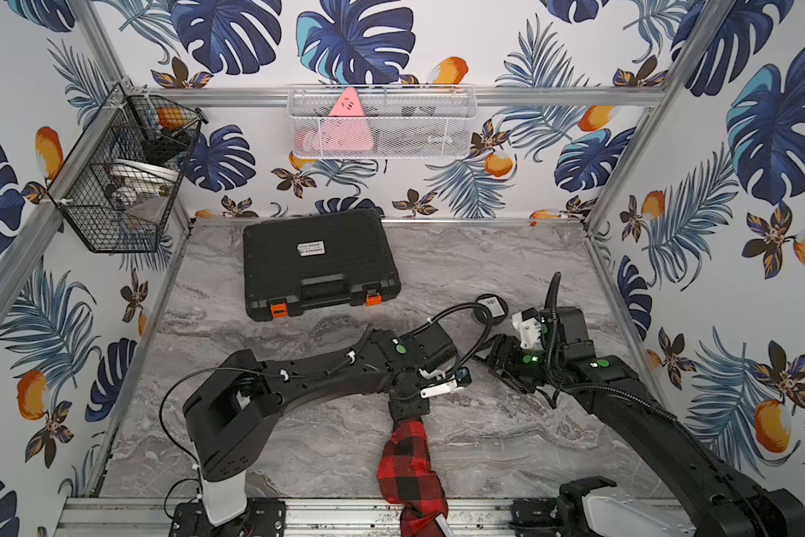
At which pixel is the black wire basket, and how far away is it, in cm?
(115, 191), 85.3 cm
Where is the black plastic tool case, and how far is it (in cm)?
(292, 266), 108.2 cm
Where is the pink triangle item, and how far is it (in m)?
(346, 125), 0.939 m
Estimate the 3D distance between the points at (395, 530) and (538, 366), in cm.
38.4
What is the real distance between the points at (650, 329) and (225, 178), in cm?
114.9
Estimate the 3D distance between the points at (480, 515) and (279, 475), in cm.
37.9
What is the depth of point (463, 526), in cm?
77.2
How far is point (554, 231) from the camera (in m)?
1.22
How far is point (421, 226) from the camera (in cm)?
126.8
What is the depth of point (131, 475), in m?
0.82
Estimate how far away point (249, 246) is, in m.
1.10
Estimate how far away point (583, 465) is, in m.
0.83
